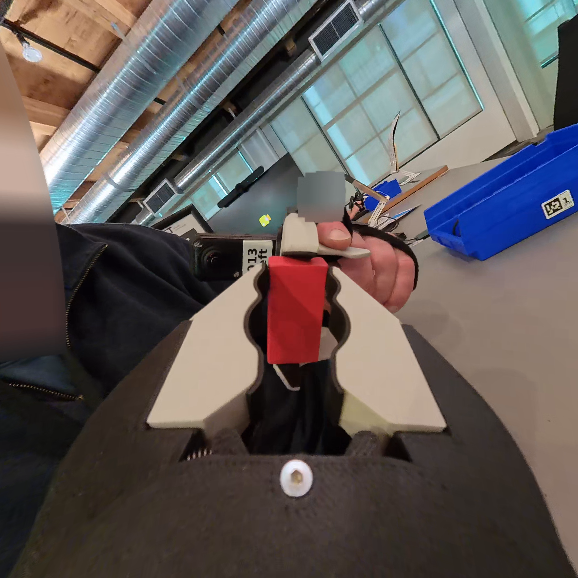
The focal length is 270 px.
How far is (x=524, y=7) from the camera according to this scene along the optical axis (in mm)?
3693

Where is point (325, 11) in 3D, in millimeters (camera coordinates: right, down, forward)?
(529, -3974, 3927)

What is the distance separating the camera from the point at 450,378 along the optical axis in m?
0.073

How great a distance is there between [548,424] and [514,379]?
5.4 centimetres

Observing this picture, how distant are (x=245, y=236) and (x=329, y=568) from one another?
244mm

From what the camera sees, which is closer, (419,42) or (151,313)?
(151,313)

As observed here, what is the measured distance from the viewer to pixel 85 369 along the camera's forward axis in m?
0.281

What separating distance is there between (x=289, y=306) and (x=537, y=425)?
0.239 metres

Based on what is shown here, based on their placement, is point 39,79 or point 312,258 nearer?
point 312,258

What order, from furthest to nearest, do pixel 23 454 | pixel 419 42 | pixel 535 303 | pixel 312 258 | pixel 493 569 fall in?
pixel 419 42 > pixel 535 303 > pixel 23 454 > pixel 312 258 > pixel 493 569

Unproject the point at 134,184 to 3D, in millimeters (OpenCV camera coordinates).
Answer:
(-2112, -1417, 3749)

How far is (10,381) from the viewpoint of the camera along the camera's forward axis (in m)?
0.250

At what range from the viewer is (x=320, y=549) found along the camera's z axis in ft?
0.133

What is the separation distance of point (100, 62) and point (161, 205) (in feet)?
7.570

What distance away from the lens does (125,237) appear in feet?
1.221

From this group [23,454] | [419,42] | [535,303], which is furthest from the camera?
[419,42]

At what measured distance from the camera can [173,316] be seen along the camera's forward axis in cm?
34.9

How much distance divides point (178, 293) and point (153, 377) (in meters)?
0.301

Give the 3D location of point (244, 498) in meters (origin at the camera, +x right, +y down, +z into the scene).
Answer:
(-0.008, 0.037, 0.046)

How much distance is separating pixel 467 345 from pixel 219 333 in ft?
1.170

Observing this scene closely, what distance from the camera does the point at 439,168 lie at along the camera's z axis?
1.841 m

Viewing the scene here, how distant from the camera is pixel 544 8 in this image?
12.000 feet

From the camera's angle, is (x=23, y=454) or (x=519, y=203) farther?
(x=519, y=203)
